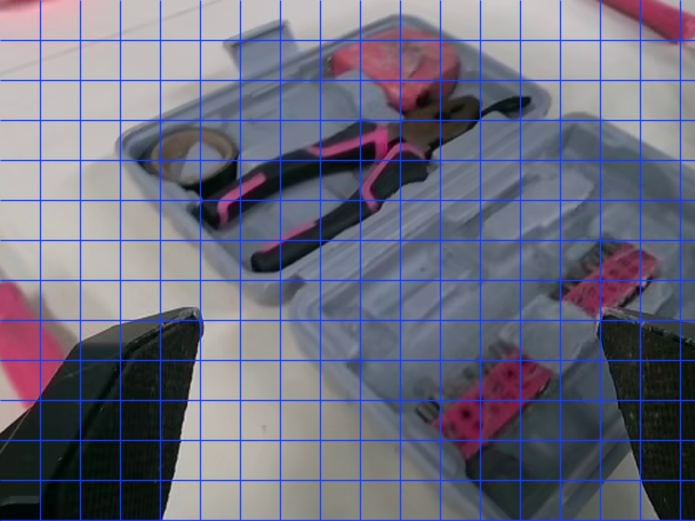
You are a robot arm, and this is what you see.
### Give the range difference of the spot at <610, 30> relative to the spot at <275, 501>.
About 20.8 cm.

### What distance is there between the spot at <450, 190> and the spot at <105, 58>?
Close to 23.4 cm.

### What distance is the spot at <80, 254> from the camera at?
Depth: 25.5 cm.

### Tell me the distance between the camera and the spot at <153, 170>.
About 27.6 cm from the camera.

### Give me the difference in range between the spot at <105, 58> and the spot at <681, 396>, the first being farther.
Roughly 27.8 cm farther from the camera.

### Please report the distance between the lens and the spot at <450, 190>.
The spot at <450, 190> sits about 26.1 cm away.

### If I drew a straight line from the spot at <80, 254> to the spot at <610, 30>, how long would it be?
Best guess: 36.0 cm.

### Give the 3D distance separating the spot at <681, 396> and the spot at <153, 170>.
Just about 24.8 cm.

